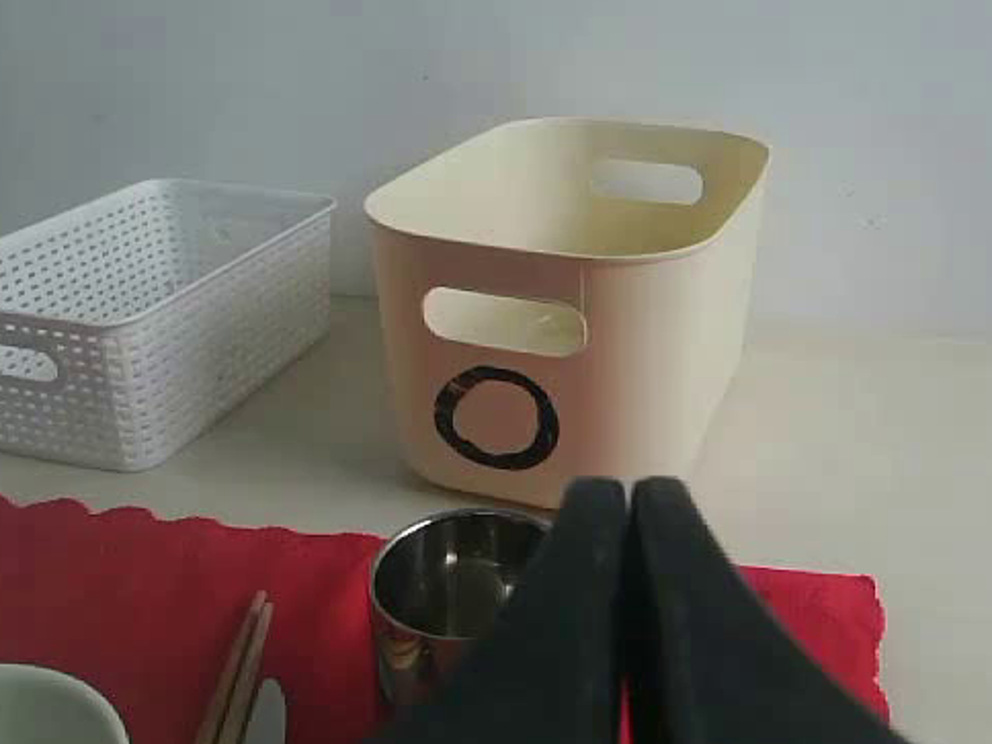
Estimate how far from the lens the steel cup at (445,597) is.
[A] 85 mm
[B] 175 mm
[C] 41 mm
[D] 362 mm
D

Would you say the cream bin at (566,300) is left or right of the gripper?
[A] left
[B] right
A

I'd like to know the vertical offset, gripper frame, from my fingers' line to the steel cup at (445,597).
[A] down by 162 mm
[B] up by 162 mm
A

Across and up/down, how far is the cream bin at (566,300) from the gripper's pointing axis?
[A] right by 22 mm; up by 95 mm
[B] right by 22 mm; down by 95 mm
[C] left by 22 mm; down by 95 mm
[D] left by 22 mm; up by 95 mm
C

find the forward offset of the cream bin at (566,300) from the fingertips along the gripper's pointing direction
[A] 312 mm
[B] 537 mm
A

